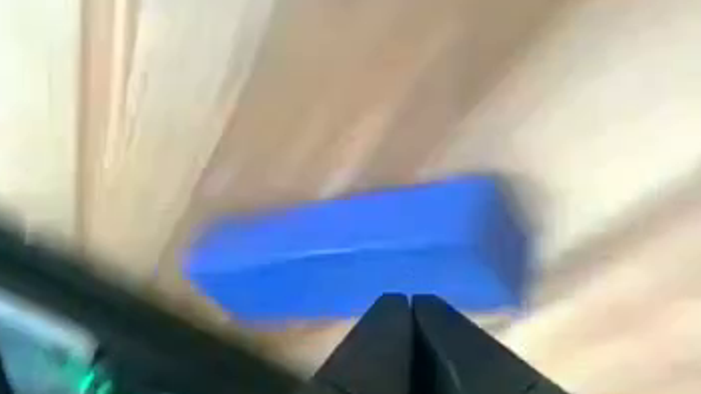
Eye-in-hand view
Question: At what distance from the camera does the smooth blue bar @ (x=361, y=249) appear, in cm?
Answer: Around 12.8 centimeters.

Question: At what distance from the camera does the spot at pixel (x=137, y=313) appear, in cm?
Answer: Around 21.5 centimeters.

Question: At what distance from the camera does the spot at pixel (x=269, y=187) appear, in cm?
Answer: Around 15.3 centimeters.

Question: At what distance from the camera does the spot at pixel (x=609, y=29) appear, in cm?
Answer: Around 9.0 centimeters.

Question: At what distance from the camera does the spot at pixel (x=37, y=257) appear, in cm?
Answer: Around 21.9 centimeters.

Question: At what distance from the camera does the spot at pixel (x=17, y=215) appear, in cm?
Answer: Around 22.2 centimeters.

